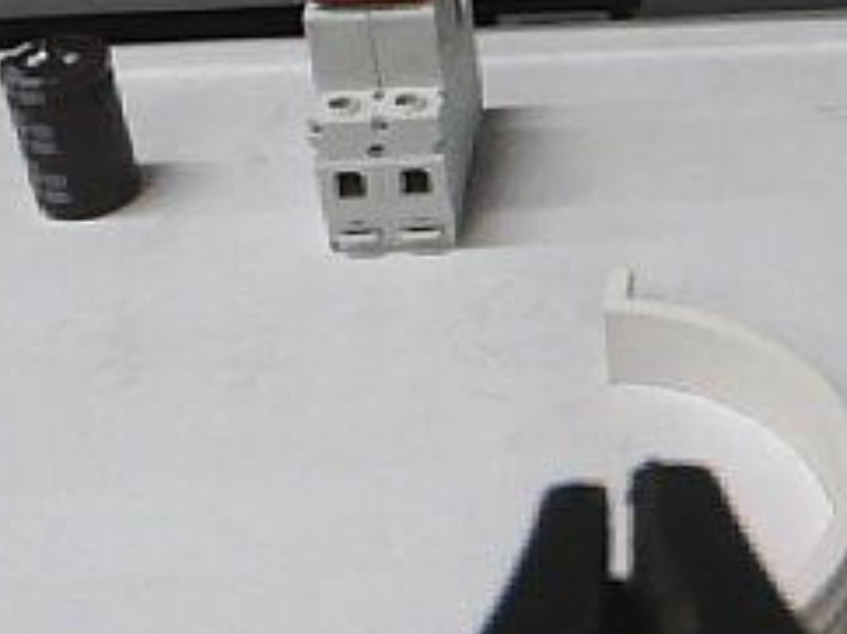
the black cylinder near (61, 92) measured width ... 0.028 meters
